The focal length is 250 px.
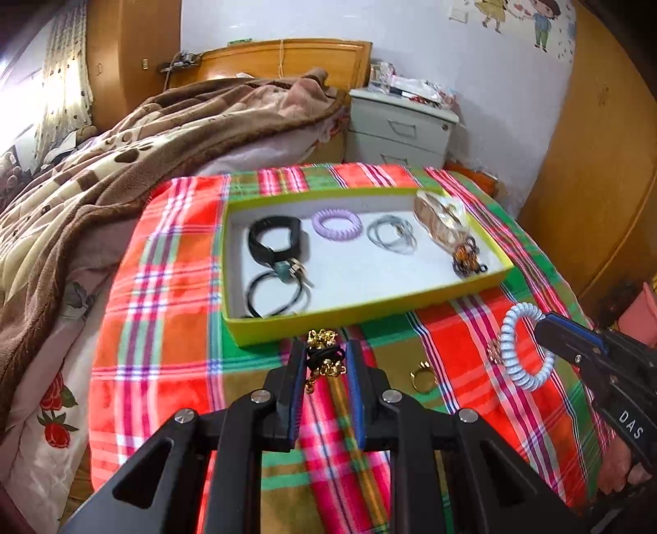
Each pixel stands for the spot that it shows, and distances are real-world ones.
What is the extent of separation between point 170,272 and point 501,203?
5.152ft

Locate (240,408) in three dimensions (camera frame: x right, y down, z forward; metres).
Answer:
(-0.027, 0.040, 0.070)

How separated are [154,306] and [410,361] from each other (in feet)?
0.723

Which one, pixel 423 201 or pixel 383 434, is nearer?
pixel 383 434

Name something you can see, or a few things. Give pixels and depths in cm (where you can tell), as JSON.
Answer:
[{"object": "tray", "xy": [370, 312], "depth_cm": 18.4}, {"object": "gold charm band", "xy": [324, 353]}]

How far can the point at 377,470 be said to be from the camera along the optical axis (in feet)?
0.412

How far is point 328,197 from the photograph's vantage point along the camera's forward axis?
27.4 cm

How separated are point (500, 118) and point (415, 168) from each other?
106.2 centimetres

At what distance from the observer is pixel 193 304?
19.4 cm

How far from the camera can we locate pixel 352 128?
32.35 inches

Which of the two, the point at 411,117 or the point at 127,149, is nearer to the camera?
the point at 127,149

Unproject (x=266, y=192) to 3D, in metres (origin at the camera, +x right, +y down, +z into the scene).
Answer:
(-0.077, -0.118, 0.311)

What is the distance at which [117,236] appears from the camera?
1.020ft

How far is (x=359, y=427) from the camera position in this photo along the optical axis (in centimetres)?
7.2

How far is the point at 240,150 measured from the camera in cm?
48.1

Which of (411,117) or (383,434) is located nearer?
(383,434)

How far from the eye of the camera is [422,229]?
0.940ft

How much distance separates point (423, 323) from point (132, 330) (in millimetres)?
251
